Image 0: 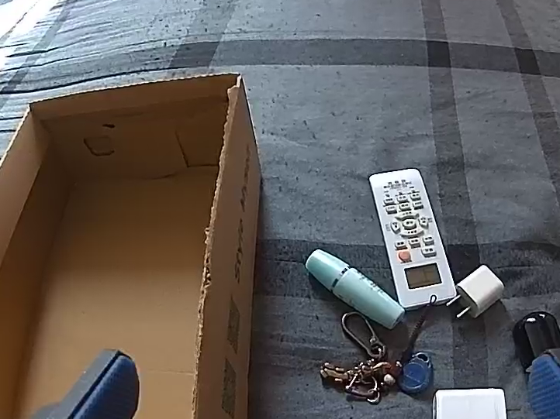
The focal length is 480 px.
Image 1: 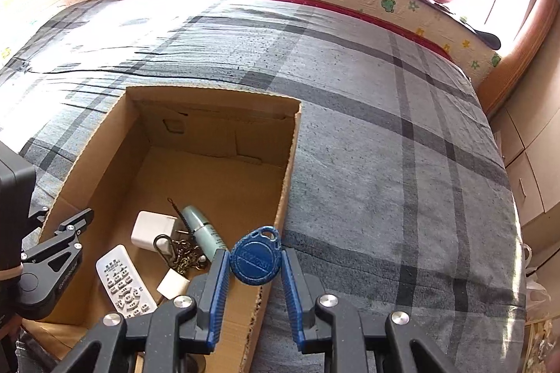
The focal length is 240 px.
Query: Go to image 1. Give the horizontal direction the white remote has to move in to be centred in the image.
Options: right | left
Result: right
